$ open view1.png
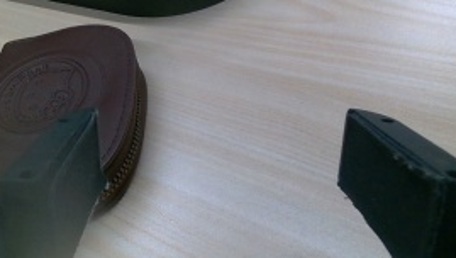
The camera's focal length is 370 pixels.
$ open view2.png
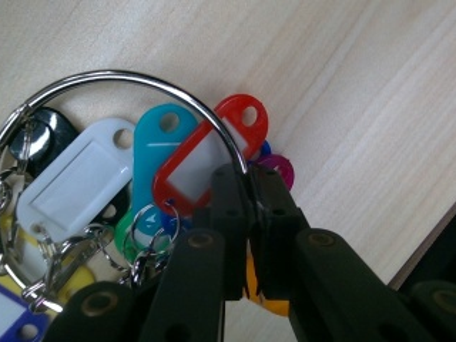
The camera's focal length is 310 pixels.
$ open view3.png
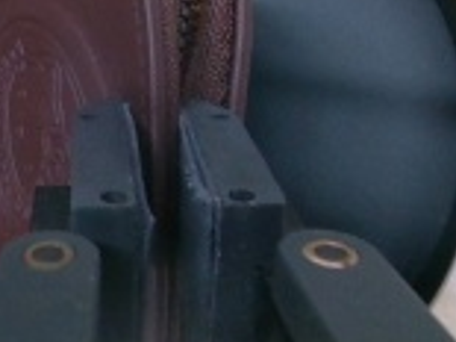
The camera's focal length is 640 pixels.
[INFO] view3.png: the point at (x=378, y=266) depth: 2.9 inches
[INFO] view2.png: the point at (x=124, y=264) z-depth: 4.0 inches
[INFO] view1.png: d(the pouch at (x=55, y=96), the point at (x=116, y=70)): 1.3 inches
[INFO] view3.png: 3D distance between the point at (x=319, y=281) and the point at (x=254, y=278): 0.5 inches
